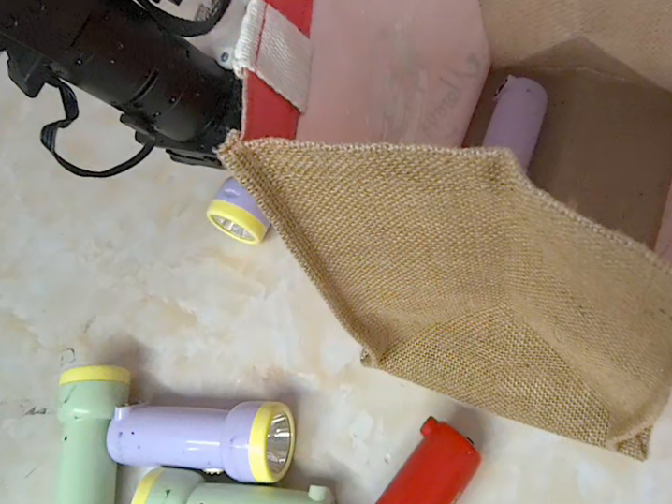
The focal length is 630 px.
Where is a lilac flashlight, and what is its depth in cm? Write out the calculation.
Pixel: (241, 443)
Endpoints: (107, 442), (295, 442)
Span in the image = 295 − 107 = 188 px
Real span ≈ 12.5 cm
Depth = focal length × real span / span in the image = 630 × 12.5 / 188 = 41.9 cm
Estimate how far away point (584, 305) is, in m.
0.261
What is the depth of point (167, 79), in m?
0.378
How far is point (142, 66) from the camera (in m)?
0.362
